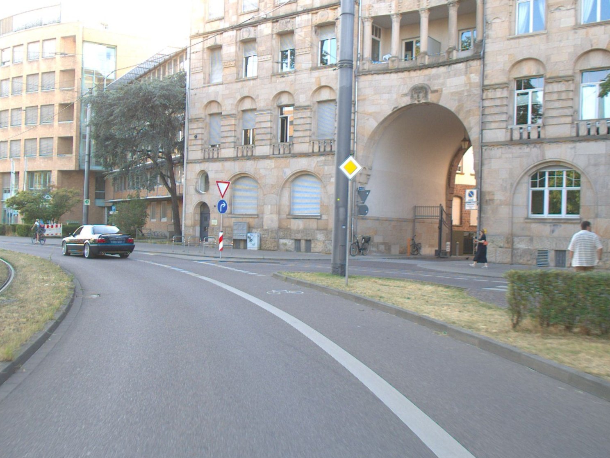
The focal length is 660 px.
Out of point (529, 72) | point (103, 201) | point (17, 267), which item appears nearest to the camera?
point (17, 267)

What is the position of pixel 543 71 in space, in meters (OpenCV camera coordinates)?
(11.06, -6.97, 31.08)

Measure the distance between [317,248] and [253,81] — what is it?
10939mm

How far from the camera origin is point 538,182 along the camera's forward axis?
31307 millimetres

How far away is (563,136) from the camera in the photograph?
30218mm

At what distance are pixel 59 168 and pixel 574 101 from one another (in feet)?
188

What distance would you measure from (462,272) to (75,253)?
16779 millimetres

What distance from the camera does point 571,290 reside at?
348 inches

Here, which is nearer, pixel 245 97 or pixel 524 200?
pixel 524 200

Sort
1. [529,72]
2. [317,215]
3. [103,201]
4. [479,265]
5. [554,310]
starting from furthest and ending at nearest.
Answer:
1. [103,201]
2. [317,215]
3. [529,72]
4. [479,265]
5. [554,310]

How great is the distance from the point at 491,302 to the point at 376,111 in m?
23.1

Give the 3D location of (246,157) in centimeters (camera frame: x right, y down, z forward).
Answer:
(-368, -425, 4125)

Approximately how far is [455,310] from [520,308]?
2.64 meters

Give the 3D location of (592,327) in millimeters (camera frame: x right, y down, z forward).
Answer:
(3760, 1226, 8828)

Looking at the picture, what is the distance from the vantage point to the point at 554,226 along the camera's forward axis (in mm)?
30585

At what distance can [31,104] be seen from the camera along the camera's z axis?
7436 cm

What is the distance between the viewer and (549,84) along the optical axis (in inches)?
1204

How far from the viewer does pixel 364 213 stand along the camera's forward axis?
3660cm

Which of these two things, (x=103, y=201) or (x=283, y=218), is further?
(x=103, y=201)

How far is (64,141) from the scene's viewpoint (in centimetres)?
7305

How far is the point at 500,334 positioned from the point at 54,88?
237 feet

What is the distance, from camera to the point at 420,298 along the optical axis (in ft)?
46.7
